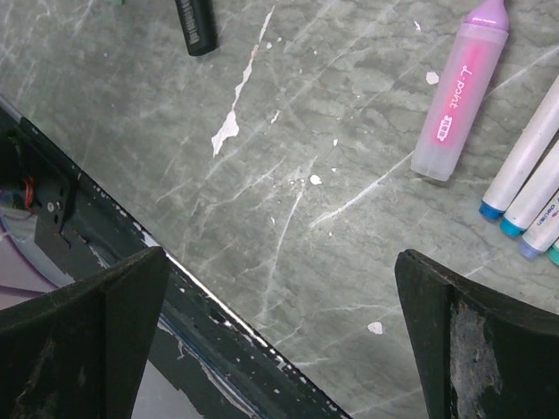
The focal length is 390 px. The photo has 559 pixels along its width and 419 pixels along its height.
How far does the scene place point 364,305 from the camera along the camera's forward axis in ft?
0.846

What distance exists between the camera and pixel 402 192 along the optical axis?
0.231 metres

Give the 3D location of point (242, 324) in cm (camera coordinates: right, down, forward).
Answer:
(-3.0, 9.4, 31.8)

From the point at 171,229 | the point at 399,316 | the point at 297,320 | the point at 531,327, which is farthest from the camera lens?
the point at 171,229

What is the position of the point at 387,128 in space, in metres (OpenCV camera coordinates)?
(0.065, -0.049, 0.230)

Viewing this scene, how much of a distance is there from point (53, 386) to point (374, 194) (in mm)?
197

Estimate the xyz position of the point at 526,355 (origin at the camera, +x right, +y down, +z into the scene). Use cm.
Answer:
(4.2, 2.5, 6.3)

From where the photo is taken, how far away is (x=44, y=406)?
0.078 meters

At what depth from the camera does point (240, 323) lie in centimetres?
31.9

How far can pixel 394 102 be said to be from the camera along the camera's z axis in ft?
0.738

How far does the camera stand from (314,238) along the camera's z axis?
270mm

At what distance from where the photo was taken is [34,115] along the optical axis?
1.407ft

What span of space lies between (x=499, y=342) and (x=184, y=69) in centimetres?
29.4

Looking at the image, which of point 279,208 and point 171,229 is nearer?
point 279,208

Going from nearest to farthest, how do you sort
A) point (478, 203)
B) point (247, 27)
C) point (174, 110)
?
point (478, 203)
point (247, 27)
point (174, 110)

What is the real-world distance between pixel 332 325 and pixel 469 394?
19.3 cm

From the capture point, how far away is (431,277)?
10.7 cm

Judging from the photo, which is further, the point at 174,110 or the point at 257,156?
the point at 174,110

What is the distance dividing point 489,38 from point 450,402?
0.555 feet

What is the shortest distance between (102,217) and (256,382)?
0.720 ft

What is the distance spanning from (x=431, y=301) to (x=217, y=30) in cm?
25.0

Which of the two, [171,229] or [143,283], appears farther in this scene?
[171,229]

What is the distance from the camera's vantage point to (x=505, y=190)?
0.193m
